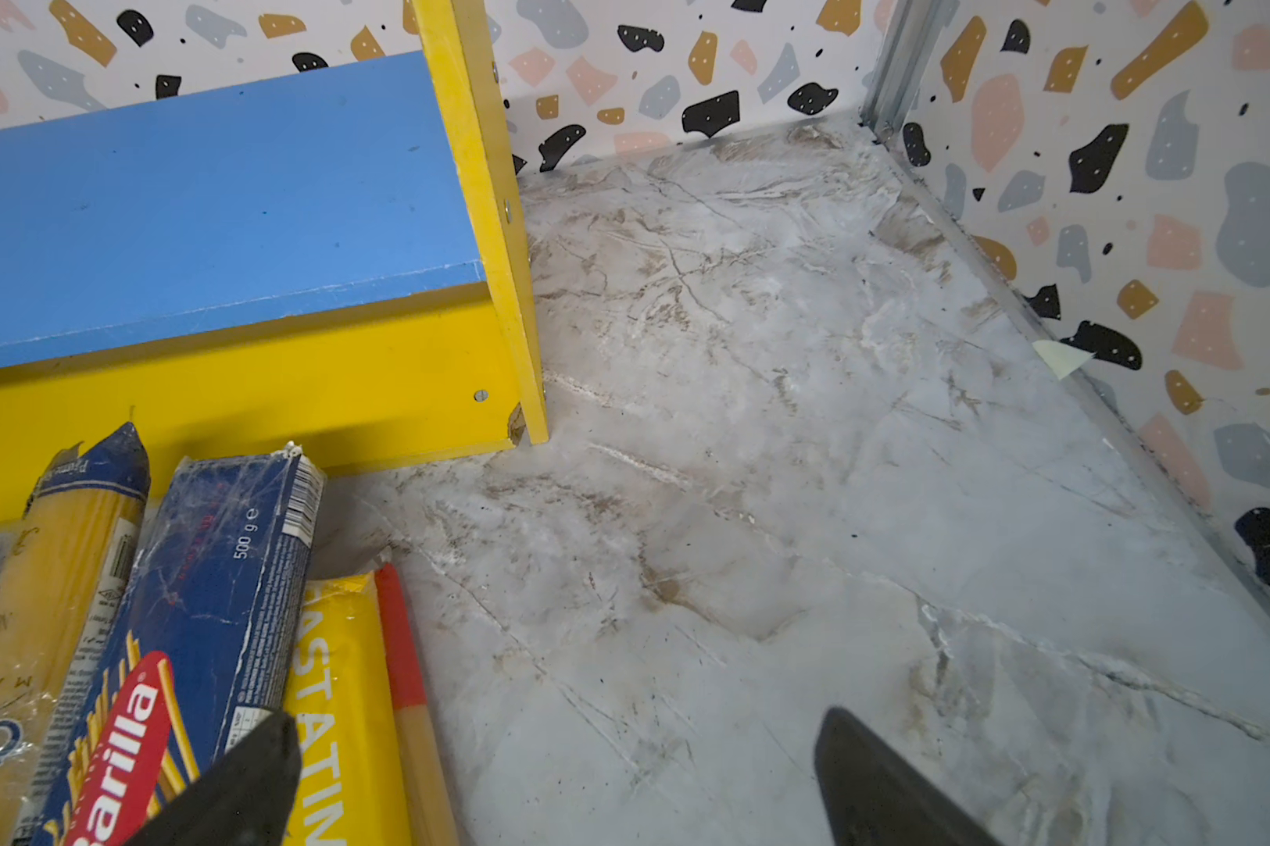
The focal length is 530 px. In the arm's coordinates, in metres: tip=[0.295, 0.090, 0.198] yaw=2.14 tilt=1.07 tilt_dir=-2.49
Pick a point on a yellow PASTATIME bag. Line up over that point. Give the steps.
Yellow PASTATIME bag: at (341, 705)
Where the gripper would land: (610, 785)
Gap right in the image ≈ -0.111 m
Gap up in the image ≈ 0.026 m
Image right, in the arm's axes = (cos(yaw), sin(yaw)) = (cos(2.14), sin(2.14)) = (-0.539, 0.842)
Image up, in the arm's axes = (-sin(yaw), cos(yaw)) = (-0.842, -0.539)
Move = gap right × image right + gap up × image up = -0.111 × (-0.539, 0.842) + 0.026 × (-0.842, -0.539) = (0.038, -0.107) m
Target = tip + move = (0.295, 0.090) + (0.038, -0.107) = (0.333, -0.017) m
Length of the move = √(0.038² + (-0.107)²) = 0.114 m
Lined up already (within 0.02 m)? 0.114 ≥ 0.02, so no
